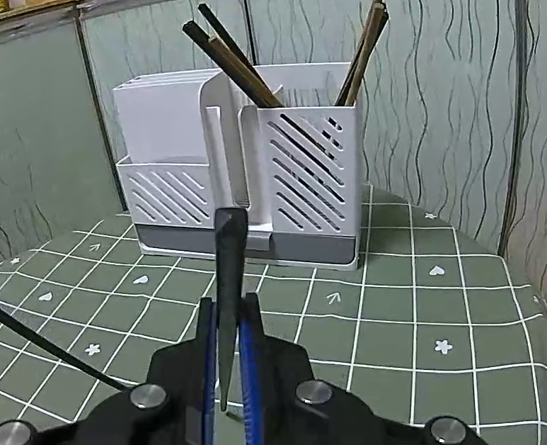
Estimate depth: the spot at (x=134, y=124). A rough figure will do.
Maybe 42 centimeters.
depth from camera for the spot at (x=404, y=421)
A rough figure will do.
The camera is 27 centimeters from the spot at (x=404, y=421).
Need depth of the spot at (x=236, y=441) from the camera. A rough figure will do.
Depth: 27 centimeters.
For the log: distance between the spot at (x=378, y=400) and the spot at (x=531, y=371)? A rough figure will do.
Straight line: 12 centimeters.
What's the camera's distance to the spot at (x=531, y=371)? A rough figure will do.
The depth is 28 centimeters.
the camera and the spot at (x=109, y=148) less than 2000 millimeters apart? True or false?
true
